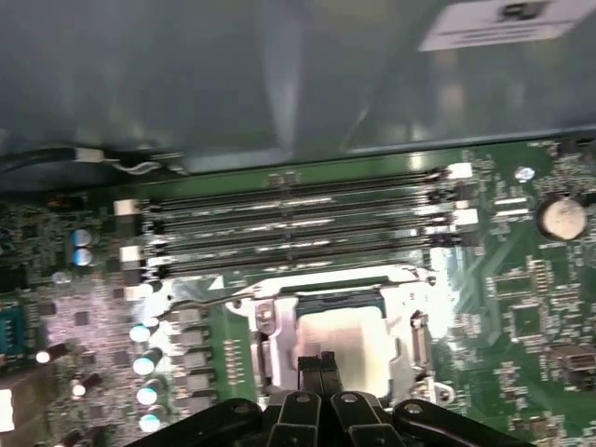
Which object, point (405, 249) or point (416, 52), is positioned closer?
point (416, 52)

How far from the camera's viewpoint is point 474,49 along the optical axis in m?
0.080

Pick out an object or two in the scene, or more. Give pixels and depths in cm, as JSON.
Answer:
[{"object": "cpu cover", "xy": [321, 277], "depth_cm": 17.6}, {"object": "thin metal rod", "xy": [203, 304], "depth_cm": 17.5}]

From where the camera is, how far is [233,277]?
0.578 feet

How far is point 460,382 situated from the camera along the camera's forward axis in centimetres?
17.8

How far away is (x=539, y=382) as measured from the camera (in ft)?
0.588

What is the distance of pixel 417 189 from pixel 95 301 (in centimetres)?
16.2

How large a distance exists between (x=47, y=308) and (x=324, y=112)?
0.158 m

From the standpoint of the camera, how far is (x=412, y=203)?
0.176 metres

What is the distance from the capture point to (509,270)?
7.07 inches

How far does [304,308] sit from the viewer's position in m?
0.172

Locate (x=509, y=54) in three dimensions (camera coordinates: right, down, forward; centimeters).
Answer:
(4.9, -4.0, 8.4)

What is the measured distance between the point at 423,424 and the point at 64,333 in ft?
0.536

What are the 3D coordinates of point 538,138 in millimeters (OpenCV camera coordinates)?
(119, -44, 179)

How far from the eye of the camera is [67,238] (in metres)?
0.175

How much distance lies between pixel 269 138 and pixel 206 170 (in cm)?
4.9

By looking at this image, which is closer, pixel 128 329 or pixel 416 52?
pixel 416 52

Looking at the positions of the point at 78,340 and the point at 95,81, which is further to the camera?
the point at 78,340
